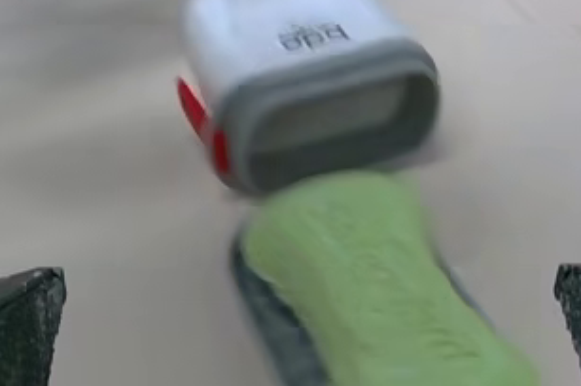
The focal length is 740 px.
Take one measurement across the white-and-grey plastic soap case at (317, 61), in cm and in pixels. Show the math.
Actual size ≈ 7.7 cm
Endpoints: (180, 97), (410, 37)
Apparent size = √((410 - 180)² + (97 - 37)²) = 238 px
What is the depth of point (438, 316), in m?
0.169
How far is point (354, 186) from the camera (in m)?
0.192
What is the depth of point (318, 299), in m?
0.175
